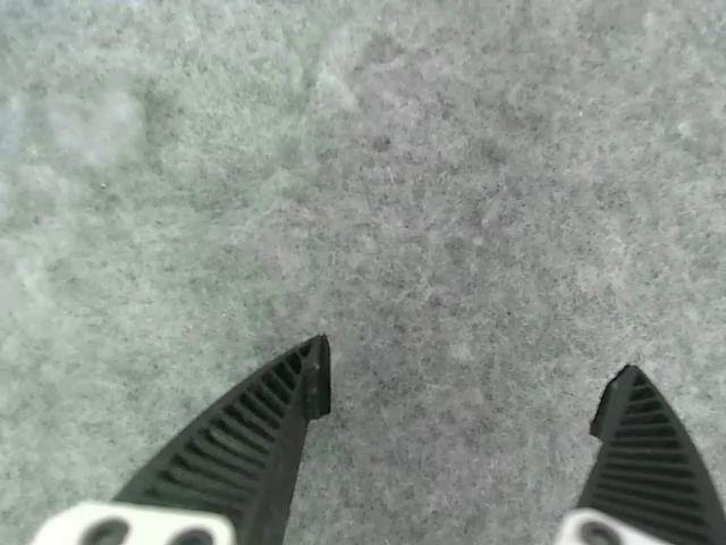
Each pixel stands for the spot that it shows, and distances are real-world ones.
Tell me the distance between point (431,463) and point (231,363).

5.8 cm.

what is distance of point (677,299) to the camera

14.7 cm.

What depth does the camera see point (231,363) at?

13.0 cm.

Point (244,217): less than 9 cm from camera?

No.

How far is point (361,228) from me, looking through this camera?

13.7 cm.

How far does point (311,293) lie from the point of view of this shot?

13.4 cm.

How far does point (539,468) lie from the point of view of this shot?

13.7 cm.

